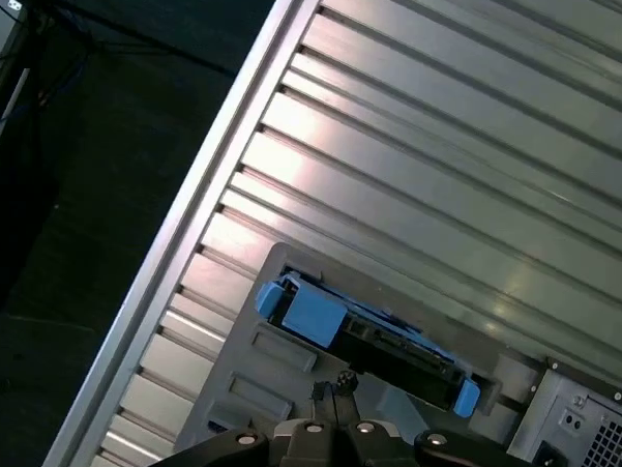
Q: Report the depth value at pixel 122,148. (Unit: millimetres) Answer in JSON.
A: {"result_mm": 1192}
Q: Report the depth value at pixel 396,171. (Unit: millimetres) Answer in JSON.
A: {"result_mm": 361}
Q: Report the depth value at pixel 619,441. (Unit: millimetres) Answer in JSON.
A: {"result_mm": 269}
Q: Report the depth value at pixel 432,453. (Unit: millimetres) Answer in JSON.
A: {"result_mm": 105}
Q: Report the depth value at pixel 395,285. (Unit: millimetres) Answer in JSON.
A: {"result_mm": 357}
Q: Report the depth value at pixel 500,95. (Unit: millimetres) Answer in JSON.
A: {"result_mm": 363}
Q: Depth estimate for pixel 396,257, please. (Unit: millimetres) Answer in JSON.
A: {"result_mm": 358}
